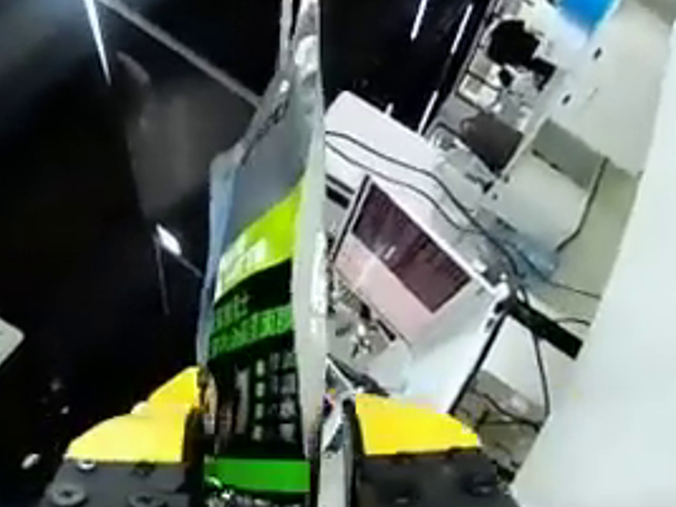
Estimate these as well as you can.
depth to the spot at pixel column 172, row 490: 0.08 m
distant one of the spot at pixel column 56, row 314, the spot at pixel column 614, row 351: the spot at pixel column 56, row 314
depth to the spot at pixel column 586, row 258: 3.01 m
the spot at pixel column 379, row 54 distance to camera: 4.74 m
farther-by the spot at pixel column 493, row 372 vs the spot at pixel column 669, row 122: 1.29 m
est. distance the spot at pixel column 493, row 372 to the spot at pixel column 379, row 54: 3.59 m
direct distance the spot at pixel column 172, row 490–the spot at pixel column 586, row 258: 3.32 m
